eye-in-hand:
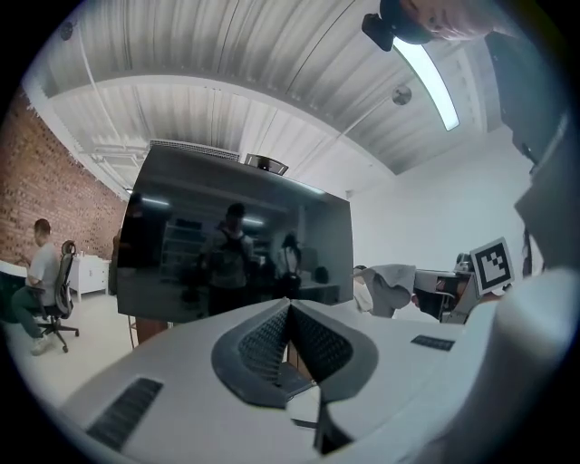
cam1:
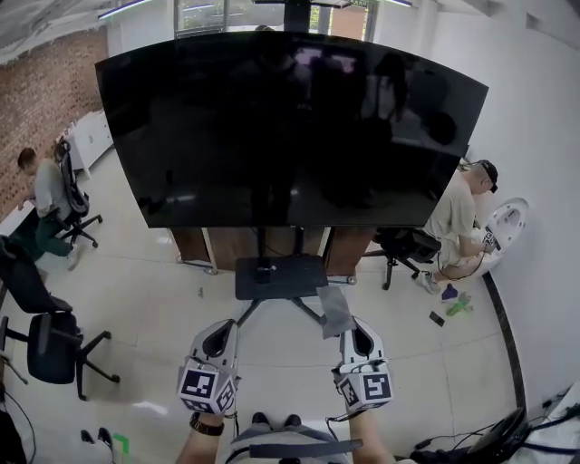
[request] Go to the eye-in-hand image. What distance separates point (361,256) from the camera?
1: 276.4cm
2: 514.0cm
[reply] 1
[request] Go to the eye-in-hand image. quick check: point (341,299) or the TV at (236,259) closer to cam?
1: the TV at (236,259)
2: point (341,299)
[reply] 1
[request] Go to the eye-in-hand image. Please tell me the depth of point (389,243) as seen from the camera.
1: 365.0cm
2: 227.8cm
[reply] 2
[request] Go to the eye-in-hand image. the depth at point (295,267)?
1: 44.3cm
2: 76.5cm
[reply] 2
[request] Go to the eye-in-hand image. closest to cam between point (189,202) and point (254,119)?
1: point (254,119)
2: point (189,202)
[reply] 2
